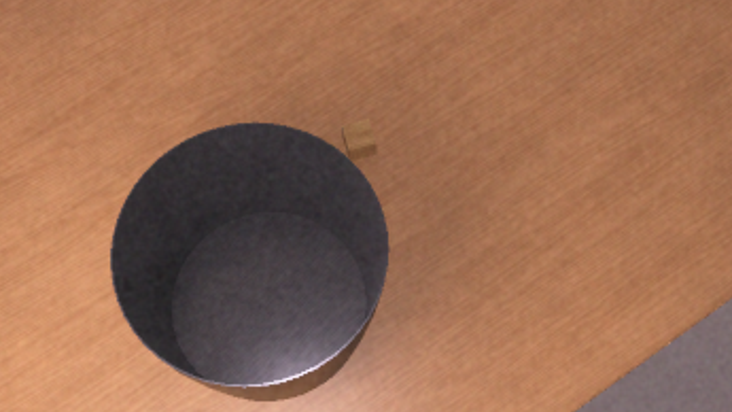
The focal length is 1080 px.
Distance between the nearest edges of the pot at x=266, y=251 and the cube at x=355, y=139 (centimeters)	7.6
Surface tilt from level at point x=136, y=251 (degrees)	84
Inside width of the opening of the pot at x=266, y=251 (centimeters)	24.9
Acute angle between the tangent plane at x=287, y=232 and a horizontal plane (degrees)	0
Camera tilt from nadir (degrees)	21
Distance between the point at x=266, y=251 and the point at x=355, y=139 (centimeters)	15.7
